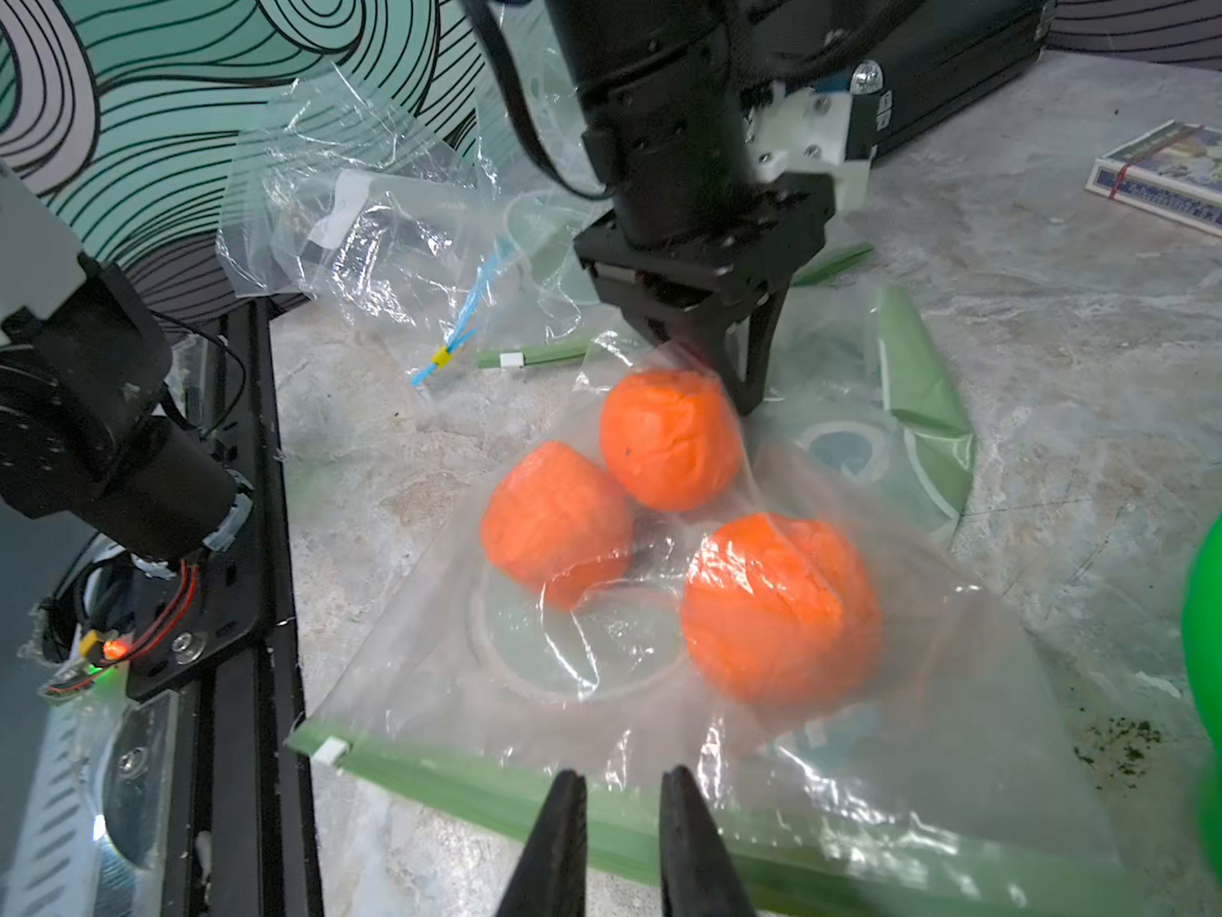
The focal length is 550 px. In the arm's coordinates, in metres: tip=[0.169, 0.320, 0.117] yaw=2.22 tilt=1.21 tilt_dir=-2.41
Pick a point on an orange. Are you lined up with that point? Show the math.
Orange: pixel (560, 514)
Spot straight below the gripper: (688, 900)
Gap right in the picture ≈ -0.034 m
Gap up in the picture ≈ 0.110 m
Picture right, in the arm's axes = (cos(yaw), sin(yaw)) = (cos(2.22), sin(2.22)) = (-0.605, 0.797)
Picture up, in the arm's axes = (-sin(yaw), cos(yaw)) = (-0.797, -0.605)
Move = gap right × picture right + gap up × picture up = -0.034 × (-0.605, 0.797) + 0.110 × (-0.797, -0.605) = (-0.067, -0.094) m
New position = tip + move = (0.169, 0.320) + (-0.067, -0.094) = (0.102, 0.226) m
Distance to move = √((-0.067)² + (-0.094)²) = 0.115 m
Lined up (within 0.02 m)? 0.115 ≥ 0.02, so no
